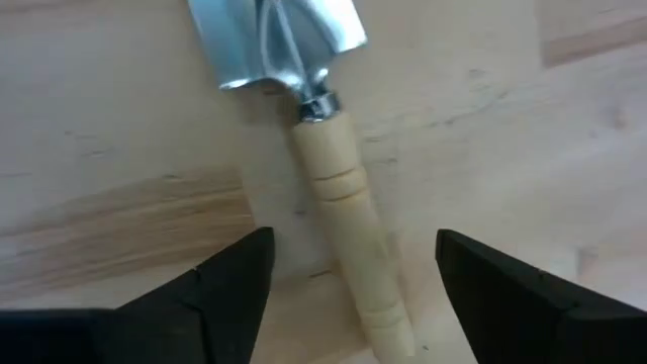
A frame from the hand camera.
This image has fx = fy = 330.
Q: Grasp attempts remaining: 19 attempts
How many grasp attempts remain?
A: There are 19 grasp attempts remaining.
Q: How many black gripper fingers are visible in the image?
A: Two gripper fingers
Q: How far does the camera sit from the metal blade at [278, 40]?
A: 10.1 centimetres.
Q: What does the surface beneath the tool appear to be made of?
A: The surface appears to be made of wood.
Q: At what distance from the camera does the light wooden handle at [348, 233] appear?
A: 11.4 centimetres.
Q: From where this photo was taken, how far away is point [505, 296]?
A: 7.1 centimetres.
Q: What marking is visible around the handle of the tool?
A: Thin grooved rings
